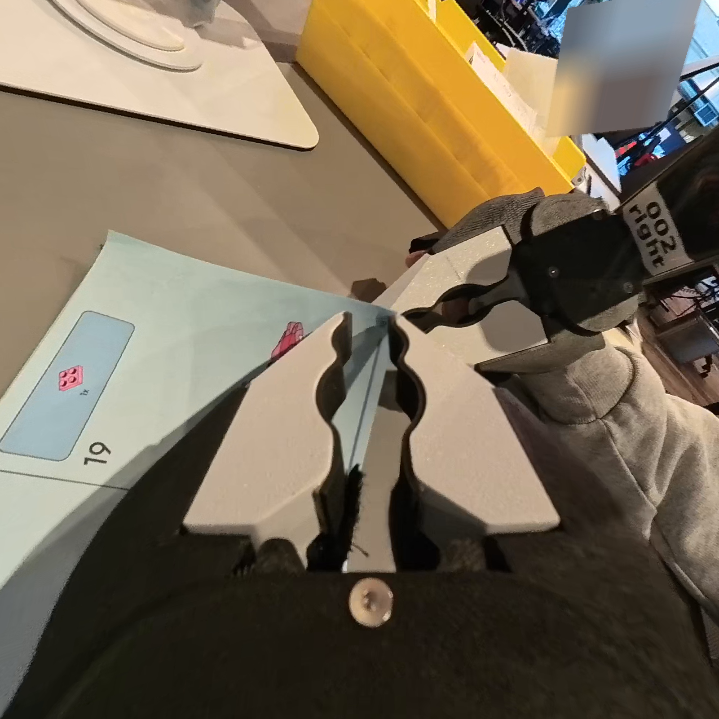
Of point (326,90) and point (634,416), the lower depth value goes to point (634,416).
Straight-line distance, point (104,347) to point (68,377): 0.015 m.
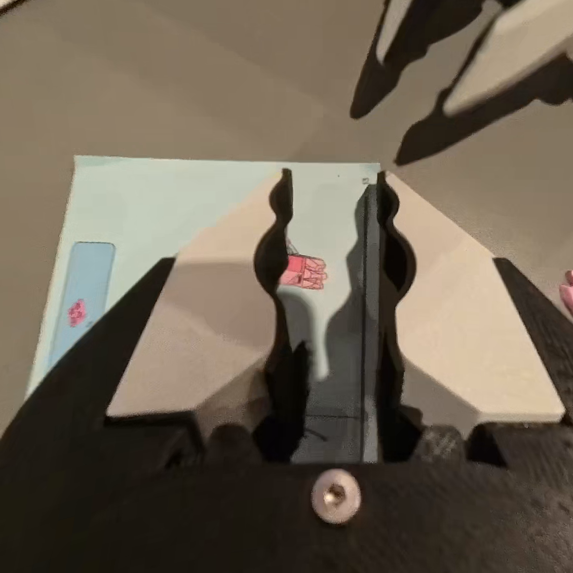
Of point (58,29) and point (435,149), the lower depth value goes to point (435,149).
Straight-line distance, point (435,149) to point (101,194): 0.139 m.
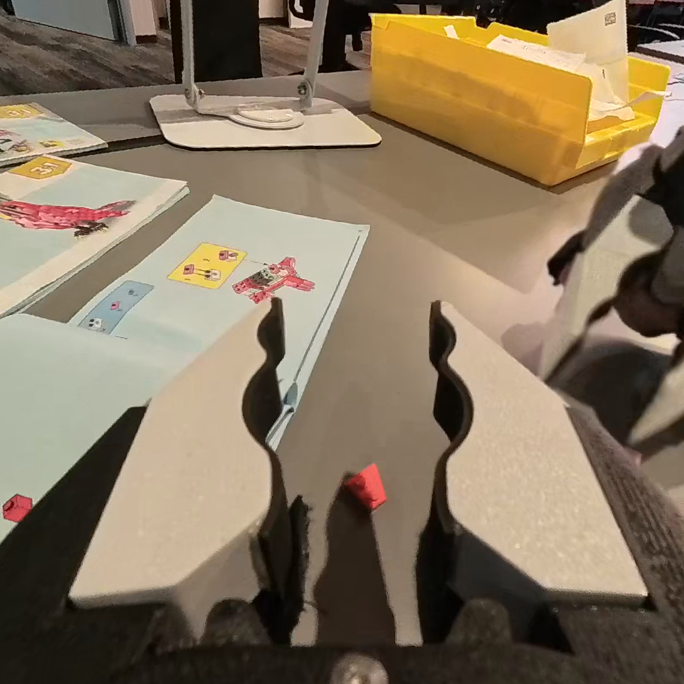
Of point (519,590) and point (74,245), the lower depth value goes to point (519,590).
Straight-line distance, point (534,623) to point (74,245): 0.330 m.
